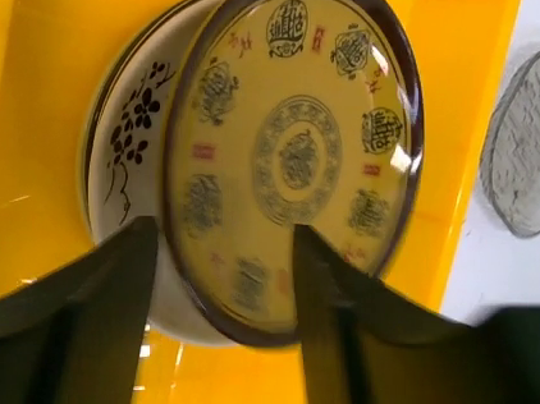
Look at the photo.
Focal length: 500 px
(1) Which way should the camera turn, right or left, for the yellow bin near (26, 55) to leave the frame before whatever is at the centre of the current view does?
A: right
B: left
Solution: A: right
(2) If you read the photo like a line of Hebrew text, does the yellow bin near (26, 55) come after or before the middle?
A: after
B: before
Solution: A: after
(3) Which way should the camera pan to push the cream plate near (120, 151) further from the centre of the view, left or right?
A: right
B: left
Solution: A: right
